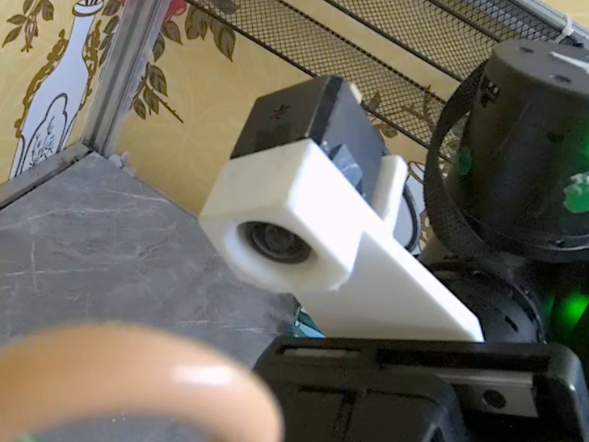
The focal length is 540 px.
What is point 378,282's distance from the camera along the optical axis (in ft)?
0.513

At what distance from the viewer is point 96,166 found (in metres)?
0.702

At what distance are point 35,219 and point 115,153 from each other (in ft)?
0.800

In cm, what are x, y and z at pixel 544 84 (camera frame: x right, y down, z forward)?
(7.1, -3.7, 16.9)

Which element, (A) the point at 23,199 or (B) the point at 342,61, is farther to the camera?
(B) the point at 342,61

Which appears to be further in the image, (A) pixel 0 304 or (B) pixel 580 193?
(A) pixel 0 304

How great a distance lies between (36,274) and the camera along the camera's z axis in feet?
1.708

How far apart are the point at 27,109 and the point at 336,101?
1.798 feet

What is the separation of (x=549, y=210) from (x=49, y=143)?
0.636 metres

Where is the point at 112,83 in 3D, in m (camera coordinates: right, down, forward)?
(-0.258, -0.182, 0.727)

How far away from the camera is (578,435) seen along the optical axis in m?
0.161

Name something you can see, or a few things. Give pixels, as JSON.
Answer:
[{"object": "hanger", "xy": [90, 355]}]

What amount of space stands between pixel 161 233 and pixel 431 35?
386 millimetres

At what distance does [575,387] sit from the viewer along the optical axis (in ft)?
0.528

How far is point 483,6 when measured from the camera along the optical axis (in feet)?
1.997

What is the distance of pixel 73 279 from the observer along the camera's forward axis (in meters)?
0.541

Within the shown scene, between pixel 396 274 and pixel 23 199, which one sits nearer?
pixel 396 274

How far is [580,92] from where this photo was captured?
0.548ft
